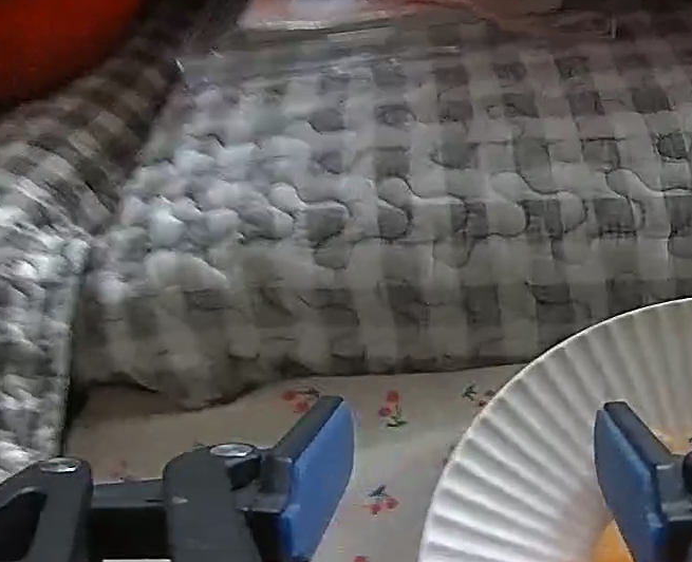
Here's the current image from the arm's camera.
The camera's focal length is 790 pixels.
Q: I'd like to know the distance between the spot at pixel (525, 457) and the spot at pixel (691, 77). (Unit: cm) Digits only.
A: 20.5
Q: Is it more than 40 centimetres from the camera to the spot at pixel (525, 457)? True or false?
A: false
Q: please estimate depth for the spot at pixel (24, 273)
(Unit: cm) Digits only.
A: 35.1
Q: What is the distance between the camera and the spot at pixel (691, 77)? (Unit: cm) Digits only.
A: 34.3
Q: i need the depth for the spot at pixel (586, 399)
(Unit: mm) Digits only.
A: 275
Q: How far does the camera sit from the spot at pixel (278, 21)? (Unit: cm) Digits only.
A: 43.6
